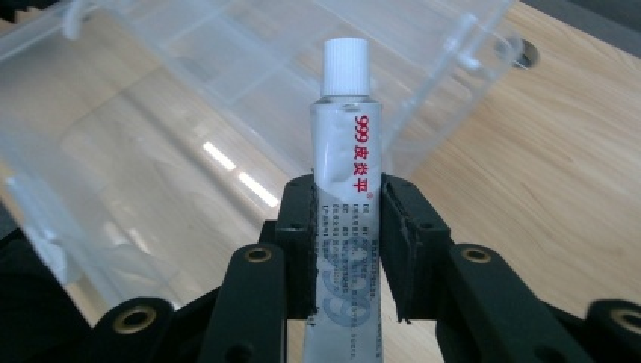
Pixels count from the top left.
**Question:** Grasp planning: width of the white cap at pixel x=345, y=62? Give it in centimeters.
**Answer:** 1.2 centimeters

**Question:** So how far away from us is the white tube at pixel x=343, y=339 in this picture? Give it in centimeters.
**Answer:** 9.2 centimeters

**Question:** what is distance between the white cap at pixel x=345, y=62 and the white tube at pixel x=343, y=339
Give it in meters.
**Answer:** 0.077 meters

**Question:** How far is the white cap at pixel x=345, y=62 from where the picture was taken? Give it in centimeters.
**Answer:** 9.1 centimeters

